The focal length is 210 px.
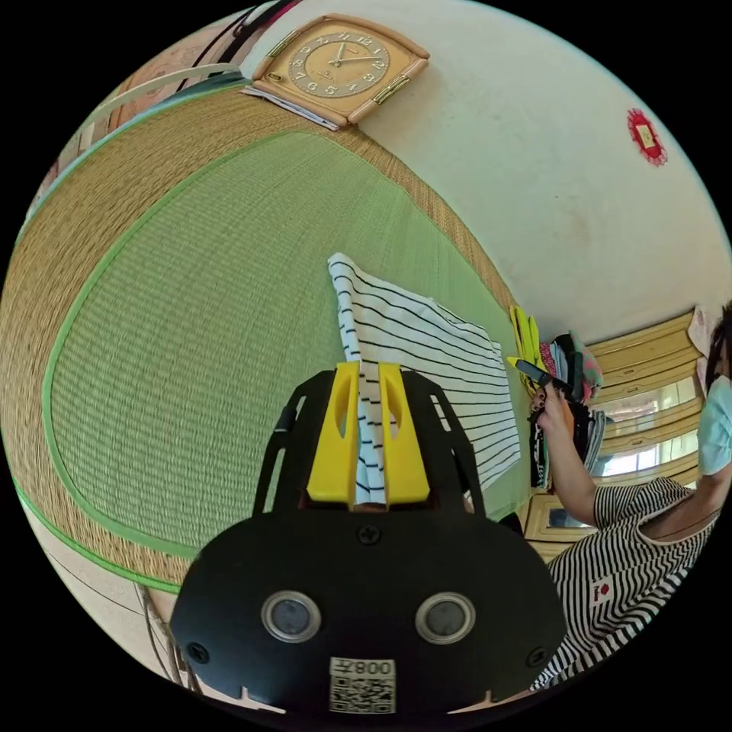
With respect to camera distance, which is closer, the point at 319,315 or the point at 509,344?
the point at 319,315

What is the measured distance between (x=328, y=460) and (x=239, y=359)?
0.136 metres

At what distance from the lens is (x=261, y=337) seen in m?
0.177

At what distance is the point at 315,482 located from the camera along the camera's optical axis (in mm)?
64

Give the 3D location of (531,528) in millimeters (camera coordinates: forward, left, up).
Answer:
(1037, -1197, -1149)

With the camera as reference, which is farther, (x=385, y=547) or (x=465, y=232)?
(x=465, y=232)

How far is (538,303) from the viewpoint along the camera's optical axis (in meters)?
0.935

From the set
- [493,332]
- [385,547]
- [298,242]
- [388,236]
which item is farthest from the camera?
[493,332]

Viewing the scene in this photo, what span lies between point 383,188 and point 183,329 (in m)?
0.473

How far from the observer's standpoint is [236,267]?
6.66 inches

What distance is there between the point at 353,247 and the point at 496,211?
2.369 ft

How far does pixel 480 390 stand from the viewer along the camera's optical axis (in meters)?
0.402

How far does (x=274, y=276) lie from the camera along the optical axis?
0.195 meters

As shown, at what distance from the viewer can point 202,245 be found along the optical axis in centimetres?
14.7

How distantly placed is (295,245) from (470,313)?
42.5cm

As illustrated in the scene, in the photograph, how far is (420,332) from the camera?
306mm

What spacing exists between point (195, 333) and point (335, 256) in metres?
0.177

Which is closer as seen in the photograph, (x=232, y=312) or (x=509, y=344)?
(x=232, y=312)

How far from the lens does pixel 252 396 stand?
0.163 m

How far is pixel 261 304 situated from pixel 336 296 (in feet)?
0.296

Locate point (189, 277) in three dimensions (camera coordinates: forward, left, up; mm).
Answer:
(138, 158, 84)

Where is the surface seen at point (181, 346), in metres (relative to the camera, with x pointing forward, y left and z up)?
(0.130, 0.148, 0.020)

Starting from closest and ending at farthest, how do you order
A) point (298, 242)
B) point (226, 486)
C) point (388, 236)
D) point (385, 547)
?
point (385, 547) < point (226, 486) < point (298, 242) < point (388, 236)
